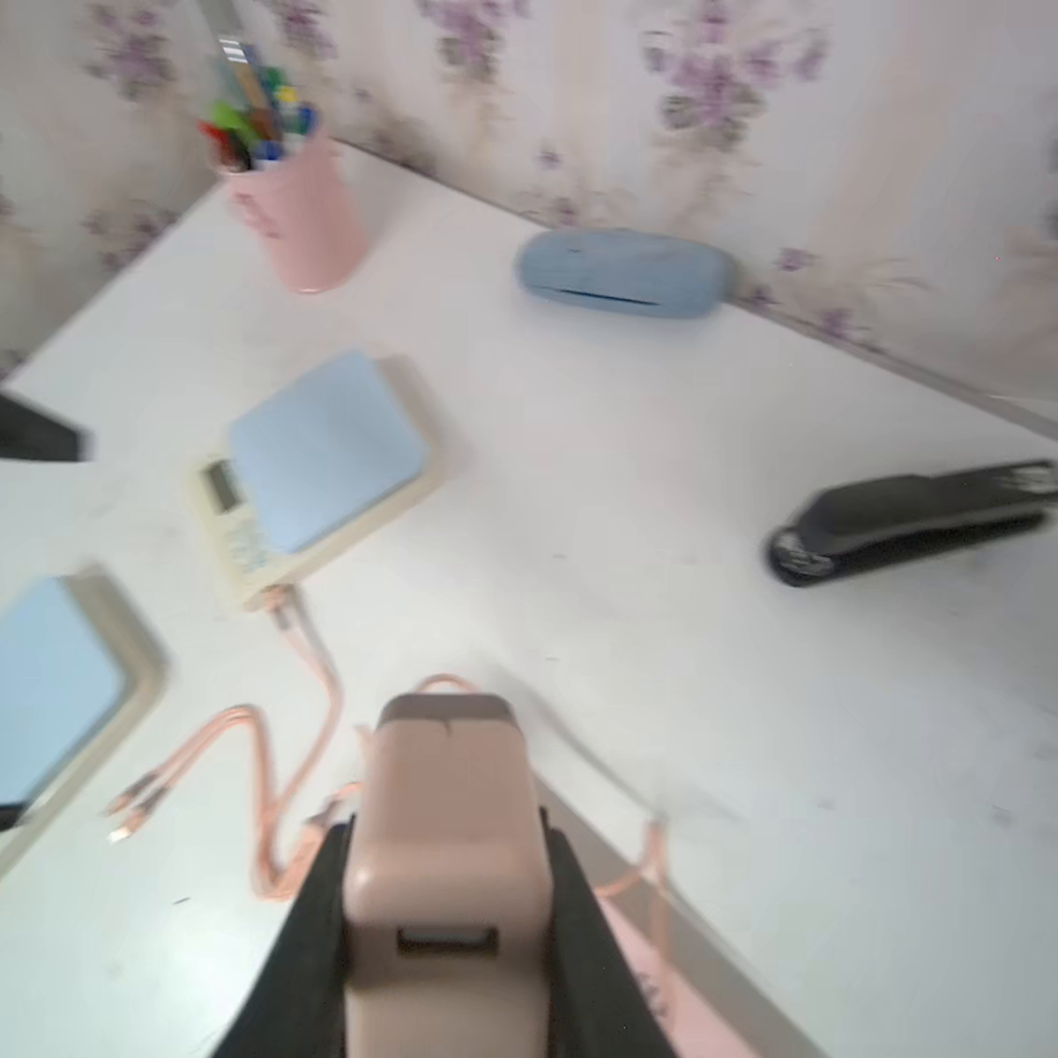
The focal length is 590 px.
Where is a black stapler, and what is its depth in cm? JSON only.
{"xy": [877, 523], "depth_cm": 30.8}
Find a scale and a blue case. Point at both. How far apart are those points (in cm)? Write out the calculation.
Scale: pixel (325, 465), depth ≈ 42.7 cm
Blue case: pixel (619, 270), depth ≈ 44.6 cm
Difference across the image ≈ 25.7 cm
Depth difference = 44.6 - 42.7 = 1.9 cm
Total distance = √(difference across the image² + depth difference²) = √(25.7² + 1.9²) = 25.8 cm
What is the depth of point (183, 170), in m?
0.692
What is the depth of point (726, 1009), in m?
0.284
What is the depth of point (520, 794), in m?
0.084
